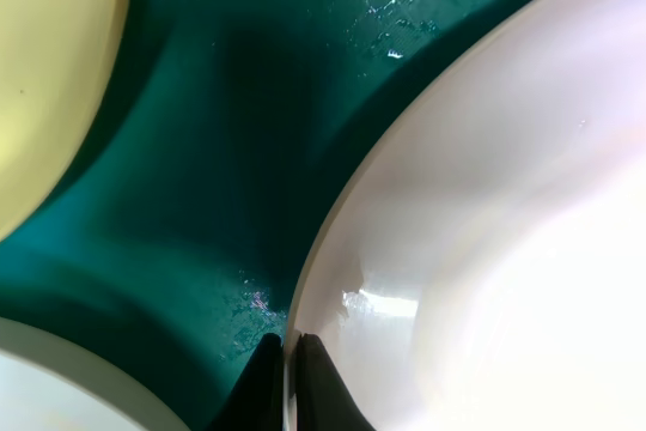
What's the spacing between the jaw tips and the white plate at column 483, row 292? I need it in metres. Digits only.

0.053

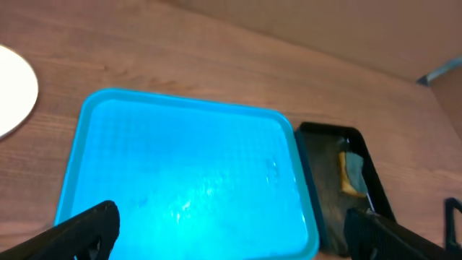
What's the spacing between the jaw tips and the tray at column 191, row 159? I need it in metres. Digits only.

0.328

